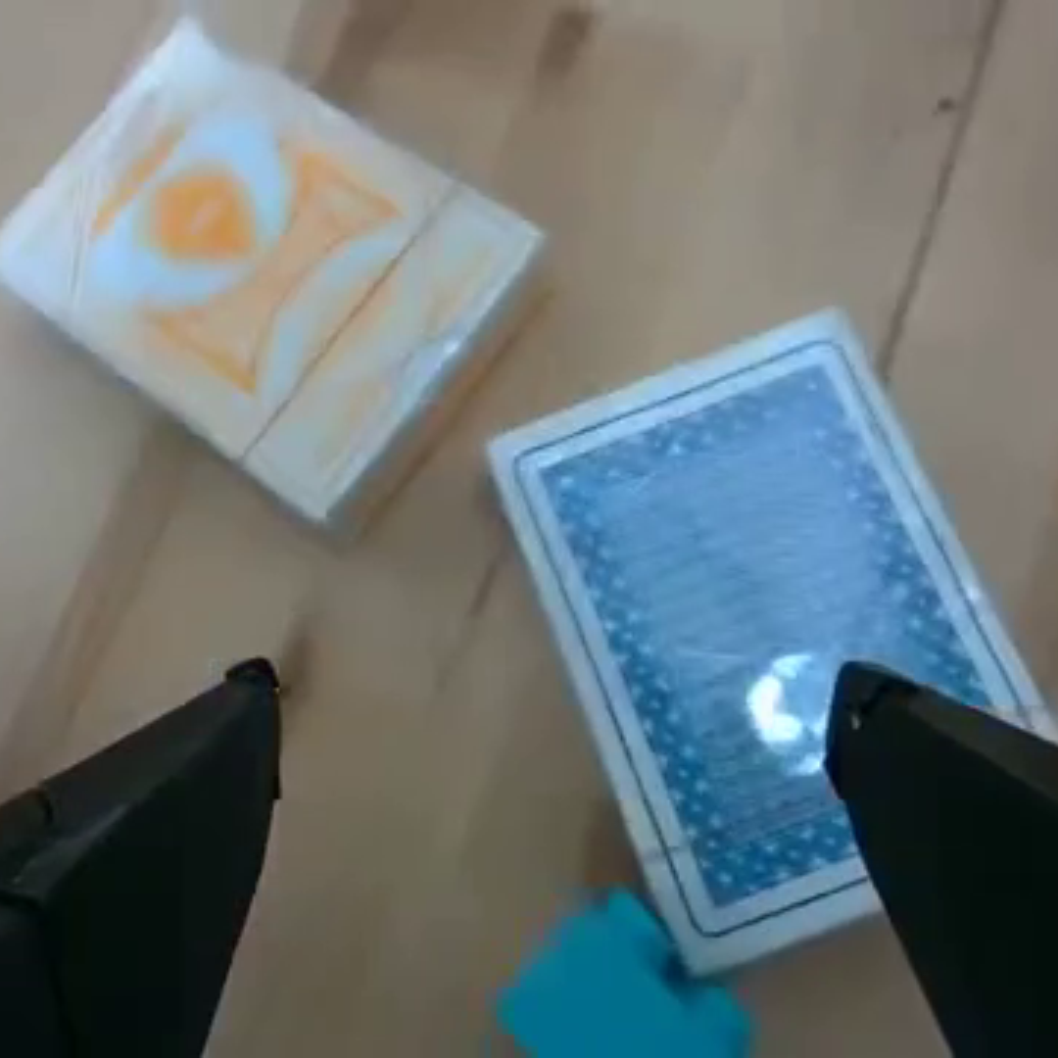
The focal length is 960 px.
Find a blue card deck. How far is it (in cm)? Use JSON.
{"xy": [762, 621], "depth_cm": 14.9}
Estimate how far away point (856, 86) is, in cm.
19.3
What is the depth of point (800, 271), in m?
0.18
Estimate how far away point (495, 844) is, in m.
0.16
